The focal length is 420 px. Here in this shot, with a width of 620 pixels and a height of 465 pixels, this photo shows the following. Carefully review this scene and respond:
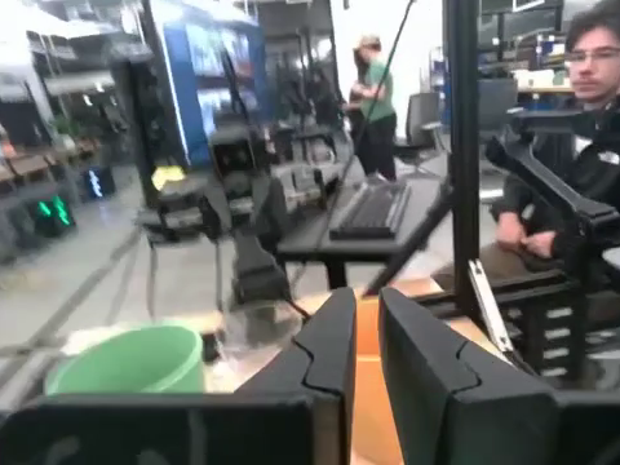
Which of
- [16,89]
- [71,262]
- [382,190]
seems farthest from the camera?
[16,89]

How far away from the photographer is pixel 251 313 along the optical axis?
28.04 inches

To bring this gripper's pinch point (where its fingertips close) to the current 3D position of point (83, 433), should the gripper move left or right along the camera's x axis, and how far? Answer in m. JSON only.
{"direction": "left", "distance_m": 0.035}

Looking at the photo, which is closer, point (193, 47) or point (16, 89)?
point (193, 47)

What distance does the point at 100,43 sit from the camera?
519.0cm

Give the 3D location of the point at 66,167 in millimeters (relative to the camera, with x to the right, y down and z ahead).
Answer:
(-2881, -773, 5070)

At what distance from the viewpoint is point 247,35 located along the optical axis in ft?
4.690

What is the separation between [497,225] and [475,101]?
3.625 ft

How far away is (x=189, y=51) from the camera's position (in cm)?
104.7

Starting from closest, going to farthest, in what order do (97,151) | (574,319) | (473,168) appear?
1. (473,168)
2. (574,319)
3. (97,151)

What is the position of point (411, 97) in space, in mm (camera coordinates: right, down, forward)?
(1224, -1624, 4979)

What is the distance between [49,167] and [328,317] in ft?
18.771

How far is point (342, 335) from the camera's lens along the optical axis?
3.03 inches

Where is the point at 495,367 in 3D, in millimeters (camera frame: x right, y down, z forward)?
(29, 21, 63)

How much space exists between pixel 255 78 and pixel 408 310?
1.514 m

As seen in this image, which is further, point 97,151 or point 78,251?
point 97,151

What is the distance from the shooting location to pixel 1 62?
453.3 cm

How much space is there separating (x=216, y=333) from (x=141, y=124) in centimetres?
64.8

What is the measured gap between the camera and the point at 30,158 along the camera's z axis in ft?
15.525

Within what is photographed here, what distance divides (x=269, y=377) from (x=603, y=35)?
1306mm

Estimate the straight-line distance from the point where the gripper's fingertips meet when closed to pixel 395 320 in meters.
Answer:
0.024

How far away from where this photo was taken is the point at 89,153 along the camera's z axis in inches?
206.74

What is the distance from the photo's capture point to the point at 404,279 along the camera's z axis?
869mm

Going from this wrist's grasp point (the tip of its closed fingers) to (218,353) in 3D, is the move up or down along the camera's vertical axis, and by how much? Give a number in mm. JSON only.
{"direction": "down", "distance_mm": 185}

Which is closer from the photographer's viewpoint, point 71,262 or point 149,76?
point 149,76

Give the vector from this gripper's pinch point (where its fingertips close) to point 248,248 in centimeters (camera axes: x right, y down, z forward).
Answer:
(-11.7, 0.7, 59.4)

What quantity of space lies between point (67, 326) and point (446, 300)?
2764mm
